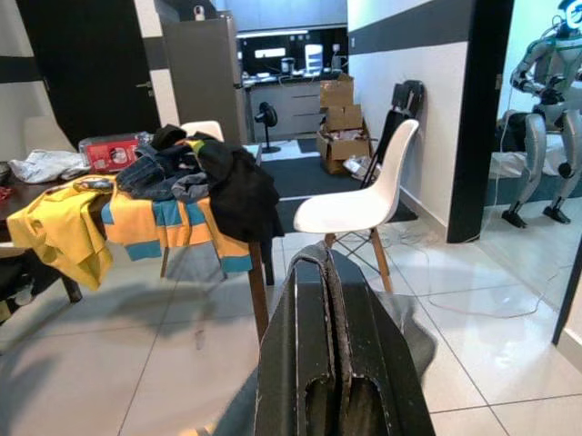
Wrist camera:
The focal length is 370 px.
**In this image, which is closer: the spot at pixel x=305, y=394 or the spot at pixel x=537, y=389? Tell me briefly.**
The spot at pixel x=305, y=394 is closer to the camera.

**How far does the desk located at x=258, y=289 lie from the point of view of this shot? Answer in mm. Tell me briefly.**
1061 mm, roughly.

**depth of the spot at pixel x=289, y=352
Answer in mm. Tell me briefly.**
I'd estimate 71 mm.

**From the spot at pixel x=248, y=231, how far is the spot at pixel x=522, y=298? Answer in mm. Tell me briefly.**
Close to 1137 mm.

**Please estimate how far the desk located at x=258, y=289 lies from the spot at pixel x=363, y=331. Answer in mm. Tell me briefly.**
Close to 1010 mm.

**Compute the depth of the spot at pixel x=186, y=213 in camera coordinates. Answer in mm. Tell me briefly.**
Maybe 954 mm.

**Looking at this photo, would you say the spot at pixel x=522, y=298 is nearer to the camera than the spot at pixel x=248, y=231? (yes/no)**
No.

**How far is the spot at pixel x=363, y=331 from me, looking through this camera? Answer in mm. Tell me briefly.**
Approximately 74 mm.

